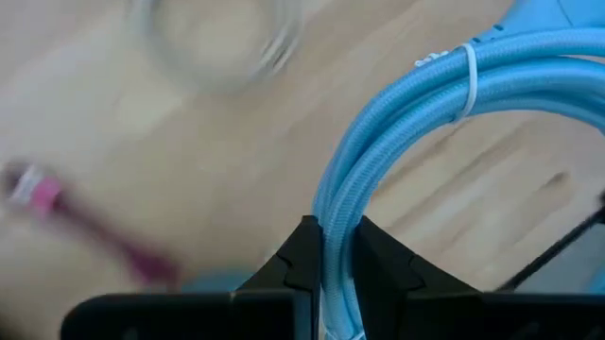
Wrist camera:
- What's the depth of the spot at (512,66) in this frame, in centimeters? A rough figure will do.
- 9 centimeters
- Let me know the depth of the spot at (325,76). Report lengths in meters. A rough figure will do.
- 0.31 meters
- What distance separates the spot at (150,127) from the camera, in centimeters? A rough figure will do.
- 28 centimeters
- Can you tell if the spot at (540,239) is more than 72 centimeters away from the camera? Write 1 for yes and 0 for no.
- 0
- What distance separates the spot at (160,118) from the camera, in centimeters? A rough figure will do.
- 28 centimeters
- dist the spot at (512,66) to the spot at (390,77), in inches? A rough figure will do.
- 10 inches
